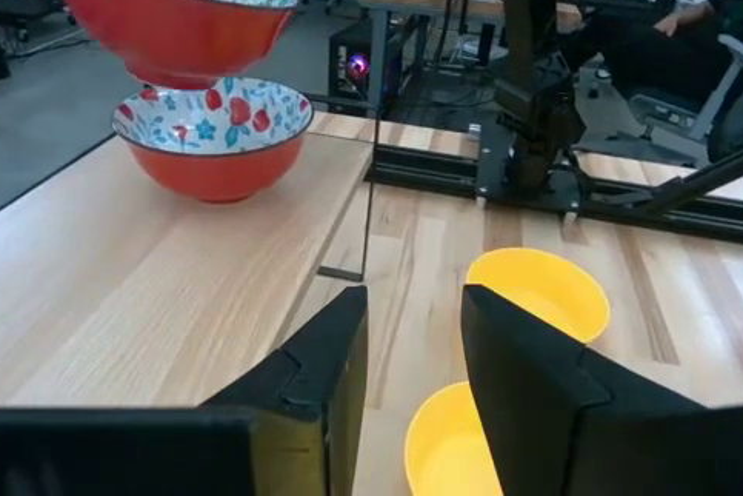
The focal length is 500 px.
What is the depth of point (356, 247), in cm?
53.2
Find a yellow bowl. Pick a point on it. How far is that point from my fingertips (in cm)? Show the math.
Where the fingertips would meet: pixel (420, 310), depth: about 11.0 cm
Yellow bowl: pixel (540, 281), depth: about 46.9 cm
Ahead = object depth - fingertip depth = 46.9 - 11.0 = 35.9 cm
Right of the fingertips: about 14.7 cm
Down from the fingertips: about 3.5 cm
Distance = sqrt(ahead^2 + right^2 + down^2) = sqrt(35.9^2 + 14.7^2 + 3.5^2) = 39.0 cm
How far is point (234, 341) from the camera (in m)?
0.231
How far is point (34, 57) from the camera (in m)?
3.220
